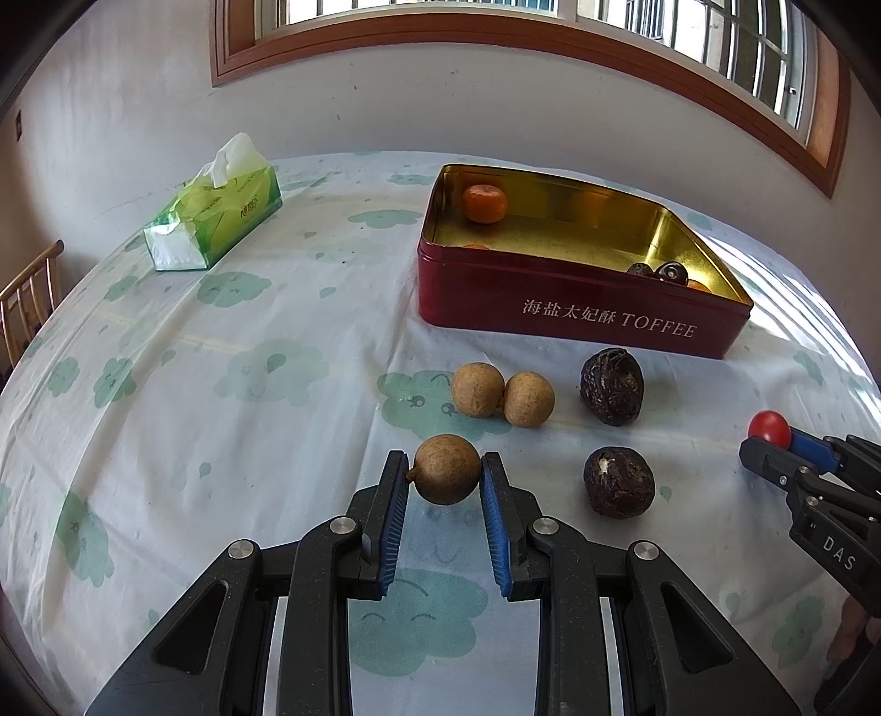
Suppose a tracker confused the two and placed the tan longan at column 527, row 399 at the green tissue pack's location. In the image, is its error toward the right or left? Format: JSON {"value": "left"}
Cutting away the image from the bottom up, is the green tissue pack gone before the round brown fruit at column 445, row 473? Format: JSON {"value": "no"}
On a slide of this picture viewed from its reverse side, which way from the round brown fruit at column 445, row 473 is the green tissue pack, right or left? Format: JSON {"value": "right"}
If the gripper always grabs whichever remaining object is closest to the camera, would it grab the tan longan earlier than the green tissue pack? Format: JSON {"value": "yes"}
